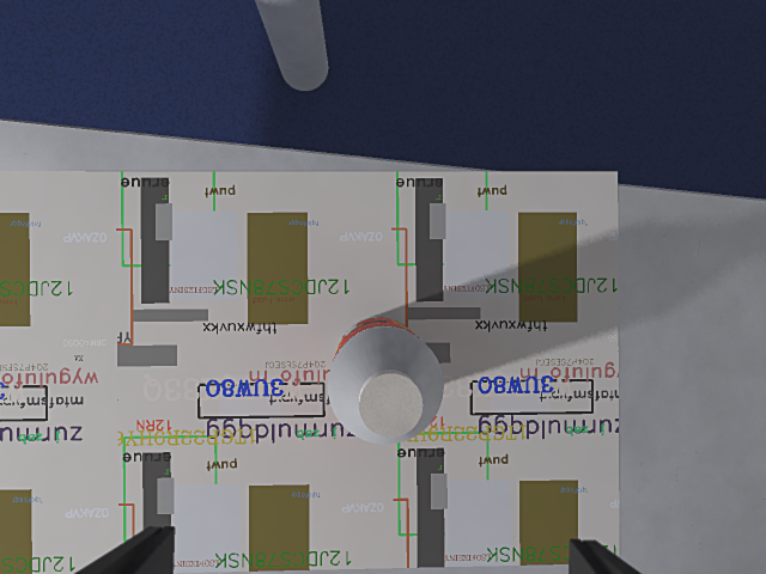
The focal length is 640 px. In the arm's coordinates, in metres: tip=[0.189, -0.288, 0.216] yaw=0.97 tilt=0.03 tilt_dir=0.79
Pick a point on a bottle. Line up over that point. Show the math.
Bottle: pixel (388, 389)
Going straight down, the gripper lands at: (364, 396)
Offset right in the image: about 0.011 m
Offset up in the image: about 0.003 m
Image right, in the arm's axes = (cos(yaw), sin(yaw)) = (cos(0.97), sin(0.97)) = (0.565, 0.825)
Image up, in the arm's axes = (-sin(yaw), cos(yaw)) = (-0.825, 0.565)
Move = offset right * image right + offset up * image up = 0.011 * (0.565, 0.825) + 0.003 * (-0.825, 0.565) = (0.004, 0.011) m
Goal = tip + move = (0.189, -0.288) + (0.004, 0.011) = (0.193, -0.277) m
Length of the move = sqrt(0.004^2 + 0.011^2) = 0.012 m
Lined up to begin with (within 0.02 m)? 0.012 < 0.02, so yes
